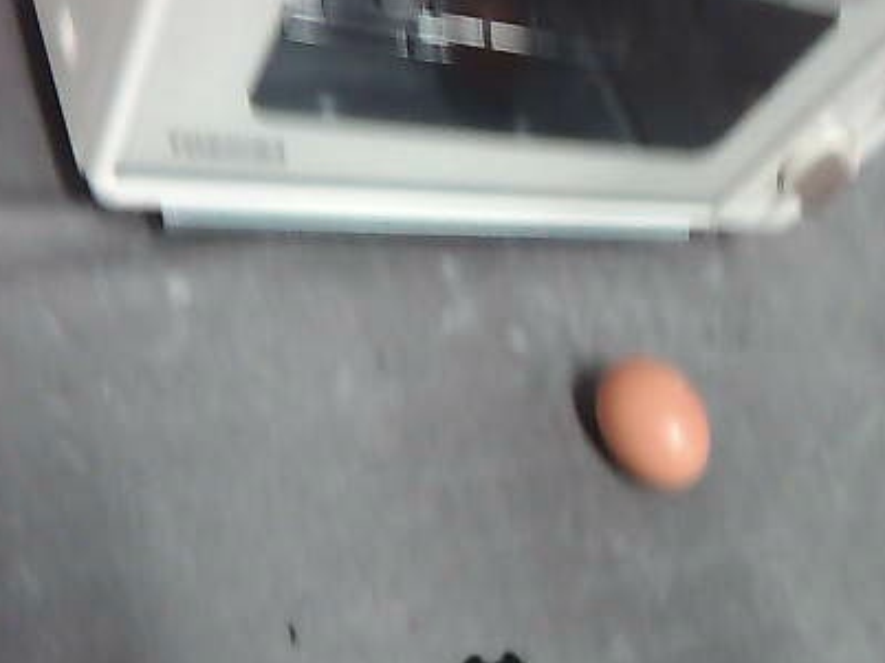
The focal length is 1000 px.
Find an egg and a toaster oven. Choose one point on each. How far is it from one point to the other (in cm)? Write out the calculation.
Egg: pixel (654, 424), depth ≈ 42.3 cm
Toaster oven: pixel (434, 111), depth ≈ 36.2 cm
Offset across the image ≈ 14.3 cm
Depth offset = 42.3 - 36.2 = 6.1 cm
Distance = sqrt(offset across the image^2 + depth offset^2) = sqrt(14.3^2 + 6.1^2) = 15.5 cm
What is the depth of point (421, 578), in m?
0.359
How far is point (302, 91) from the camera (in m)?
0.327
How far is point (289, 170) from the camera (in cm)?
36.2
